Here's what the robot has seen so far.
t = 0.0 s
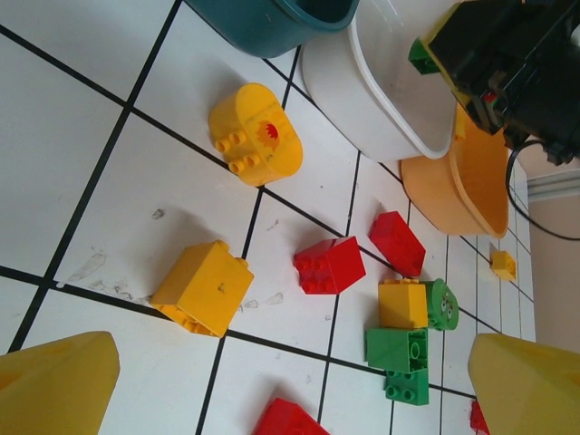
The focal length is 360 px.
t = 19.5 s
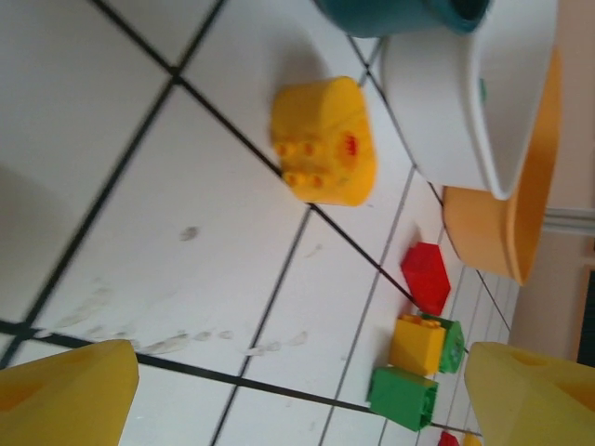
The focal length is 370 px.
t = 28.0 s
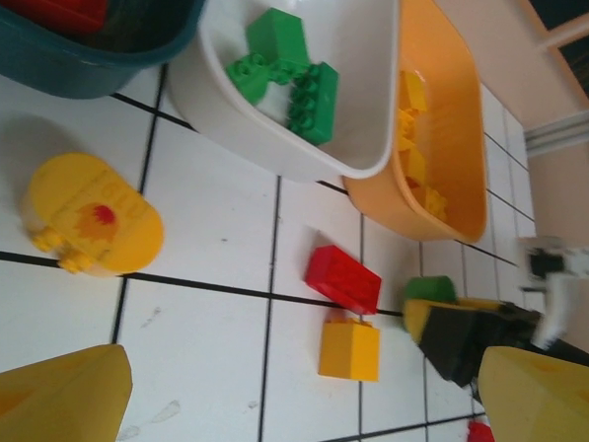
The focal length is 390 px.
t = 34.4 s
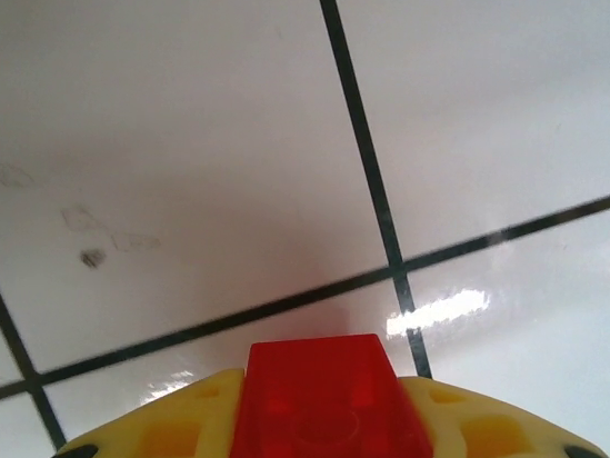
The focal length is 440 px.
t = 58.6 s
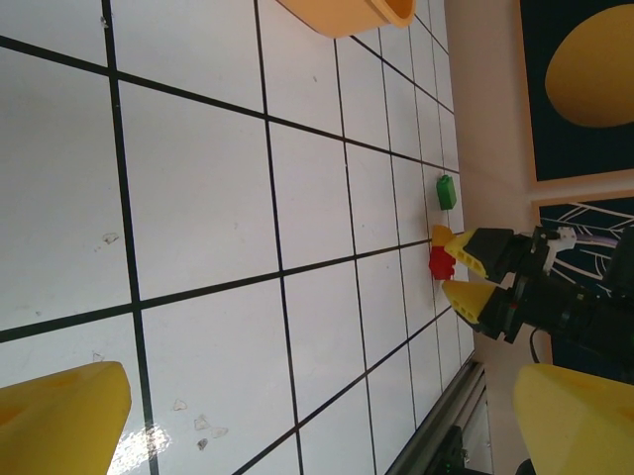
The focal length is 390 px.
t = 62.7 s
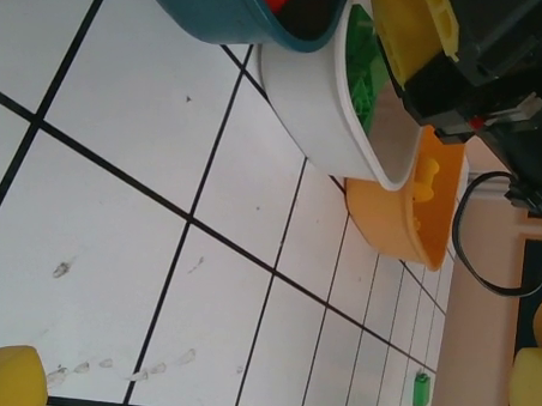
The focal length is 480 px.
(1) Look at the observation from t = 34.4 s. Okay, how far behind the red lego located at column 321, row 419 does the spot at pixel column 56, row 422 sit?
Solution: 1.7 inches.
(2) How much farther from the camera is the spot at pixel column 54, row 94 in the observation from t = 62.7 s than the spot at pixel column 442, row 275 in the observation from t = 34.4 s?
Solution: 2.7 inches.
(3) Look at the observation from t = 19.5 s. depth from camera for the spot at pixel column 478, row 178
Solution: 10.5 inches.
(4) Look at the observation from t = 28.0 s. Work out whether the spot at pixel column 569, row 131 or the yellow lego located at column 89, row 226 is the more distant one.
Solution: The spot at pixel column 569, row 131.
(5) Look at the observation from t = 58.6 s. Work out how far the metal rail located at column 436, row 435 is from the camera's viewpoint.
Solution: 18.0 inches.
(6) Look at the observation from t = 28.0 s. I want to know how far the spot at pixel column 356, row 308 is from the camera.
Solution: 12.1 inches.
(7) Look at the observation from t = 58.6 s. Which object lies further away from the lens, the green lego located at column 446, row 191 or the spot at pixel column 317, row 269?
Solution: The green lego located at column 446, row 191.
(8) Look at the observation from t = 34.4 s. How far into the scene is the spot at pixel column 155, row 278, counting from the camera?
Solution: 4.4 inches.
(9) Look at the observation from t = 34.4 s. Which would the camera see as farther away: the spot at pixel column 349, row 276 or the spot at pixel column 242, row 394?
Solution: The spot at pixel column 349, row 276.
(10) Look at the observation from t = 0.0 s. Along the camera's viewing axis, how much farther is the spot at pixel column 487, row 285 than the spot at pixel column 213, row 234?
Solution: 12.4 inches.
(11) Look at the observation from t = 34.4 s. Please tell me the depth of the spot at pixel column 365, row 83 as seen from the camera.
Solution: 4.3 inches.
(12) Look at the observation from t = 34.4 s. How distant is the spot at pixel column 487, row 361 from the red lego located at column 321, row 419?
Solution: 2.8 inches.
